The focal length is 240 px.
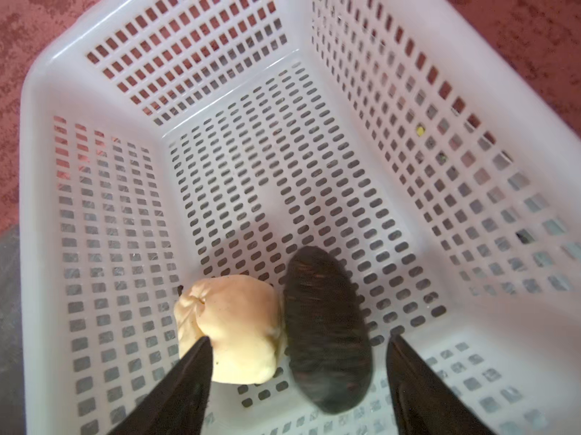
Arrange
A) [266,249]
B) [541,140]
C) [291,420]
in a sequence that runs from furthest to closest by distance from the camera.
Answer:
[266,249] → [291,420] → [541,140]

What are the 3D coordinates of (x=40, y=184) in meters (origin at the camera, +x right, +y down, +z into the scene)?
(-0.171, -0.021, 0.171)

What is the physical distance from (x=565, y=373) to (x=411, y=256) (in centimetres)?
9.4

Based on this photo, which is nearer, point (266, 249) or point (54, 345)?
point (54, 345)

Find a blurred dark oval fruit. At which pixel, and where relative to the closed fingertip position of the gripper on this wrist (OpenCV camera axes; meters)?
(325, 331), offset (0.017, 0.010, 0.041)

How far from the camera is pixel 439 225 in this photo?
162mm

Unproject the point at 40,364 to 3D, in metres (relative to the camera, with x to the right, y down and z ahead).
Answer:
(-0.131, 0.072, 0.132)

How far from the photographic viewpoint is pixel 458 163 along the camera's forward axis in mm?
126

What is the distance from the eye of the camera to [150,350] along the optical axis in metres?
0.175

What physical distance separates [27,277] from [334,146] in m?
0.229

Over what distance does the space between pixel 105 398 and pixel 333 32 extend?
27.7 cm

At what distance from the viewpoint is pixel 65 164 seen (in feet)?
0.626

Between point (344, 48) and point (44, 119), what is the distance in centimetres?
23.9

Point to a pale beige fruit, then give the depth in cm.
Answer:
(234, 323), 15.4 cm

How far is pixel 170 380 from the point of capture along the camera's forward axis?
73 millimetres

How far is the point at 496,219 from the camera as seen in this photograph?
0.117 metres

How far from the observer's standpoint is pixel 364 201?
0.203 meters

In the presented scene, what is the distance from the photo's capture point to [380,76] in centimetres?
16.0

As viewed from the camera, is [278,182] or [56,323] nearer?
[56,323]

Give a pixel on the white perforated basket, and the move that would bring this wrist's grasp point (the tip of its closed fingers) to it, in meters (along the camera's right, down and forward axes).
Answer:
(215,75), offset (-0.080, -0.186, 0.156)
